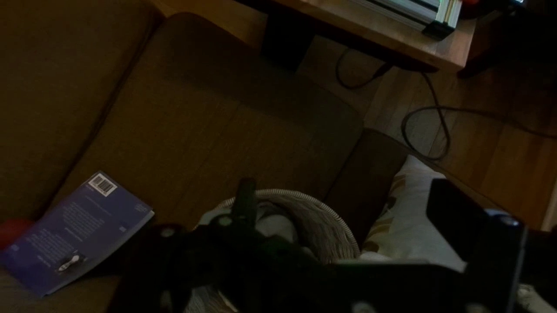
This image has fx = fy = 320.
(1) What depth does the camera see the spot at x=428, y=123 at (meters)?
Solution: I'd say 1.339 meters.
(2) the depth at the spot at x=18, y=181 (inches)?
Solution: It's about 26.6 inches away.
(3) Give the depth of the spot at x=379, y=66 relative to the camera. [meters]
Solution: 1.346 meters or so.
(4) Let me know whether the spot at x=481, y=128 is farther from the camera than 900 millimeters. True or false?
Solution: True.
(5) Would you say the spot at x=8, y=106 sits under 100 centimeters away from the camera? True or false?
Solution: True.
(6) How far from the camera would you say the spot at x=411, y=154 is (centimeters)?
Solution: Around 79.9 centimeters.
